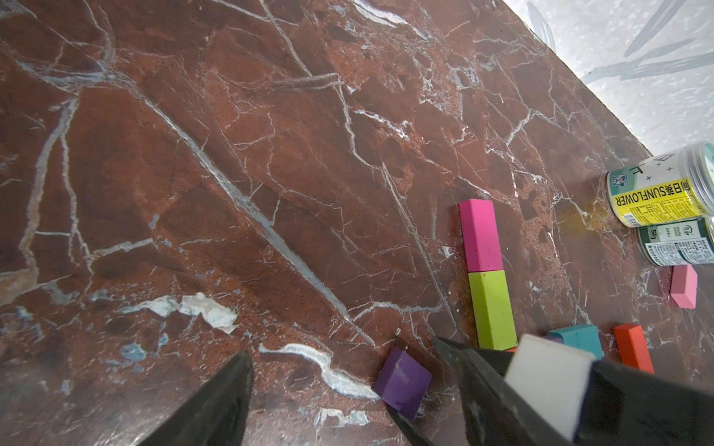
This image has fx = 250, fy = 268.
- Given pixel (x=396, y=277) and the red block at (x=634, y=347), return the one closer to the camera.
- pixel (x=396, y=277)
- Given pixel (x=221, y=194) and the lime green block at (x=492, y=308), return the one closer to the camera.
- pixel (x=221, y=194)
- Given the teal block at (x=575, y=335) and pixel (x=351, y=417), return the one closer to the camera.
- pixel (x=351, y=417)
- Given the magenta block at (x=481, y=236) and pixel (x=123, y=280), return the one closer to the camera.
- pixel (x=123, y=280)
